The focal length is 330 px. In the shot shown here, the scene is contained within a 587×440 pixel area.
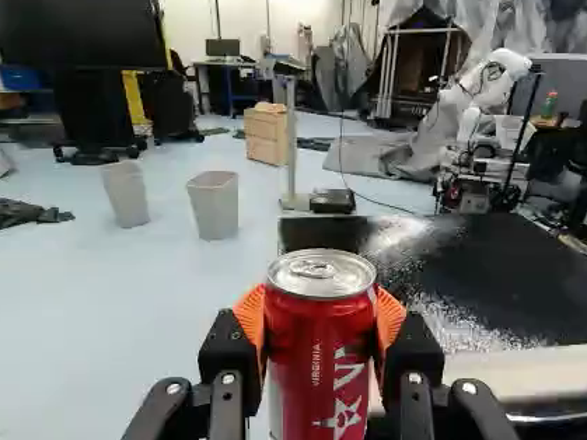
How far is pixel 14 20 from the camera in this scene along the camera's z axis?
129.83 inches

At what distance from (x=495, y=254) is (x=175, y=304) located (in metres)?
1.48

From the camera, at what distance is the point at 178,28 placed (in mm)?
6481

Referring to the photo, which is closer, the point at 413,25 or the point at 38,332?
the point at 38,332

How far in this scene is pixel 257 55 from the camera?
25.317ft

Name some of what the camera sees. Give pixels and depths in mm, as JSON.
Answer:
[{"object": "red can", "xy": [320, 374], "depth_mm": 162}]

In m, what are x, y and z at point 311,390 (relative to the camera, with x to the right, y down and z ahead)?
(0.009, 0.086, 0.164)

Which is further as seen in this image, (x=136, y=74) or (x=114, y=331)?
(x=136, y=74)

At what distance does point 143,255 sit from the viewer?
207.9 cm

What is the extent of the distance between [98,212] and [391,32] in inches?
168.16

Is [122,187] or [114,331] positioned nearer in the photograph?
[114,331]

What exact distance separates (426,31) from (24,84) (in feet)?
16.71

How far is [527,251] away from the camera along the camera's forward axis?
1.595ft

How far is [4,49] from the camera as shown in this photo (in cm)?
341.0

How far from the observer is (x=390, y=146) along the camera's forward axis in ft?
13.83

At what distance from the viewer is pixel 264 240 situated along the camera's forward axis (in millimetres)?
2224

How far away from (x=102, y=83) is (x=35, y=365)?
3.24 meters

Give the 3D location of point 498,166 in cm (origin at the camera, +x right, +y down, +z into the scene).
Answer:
(135.4, -35.8, 212.7)
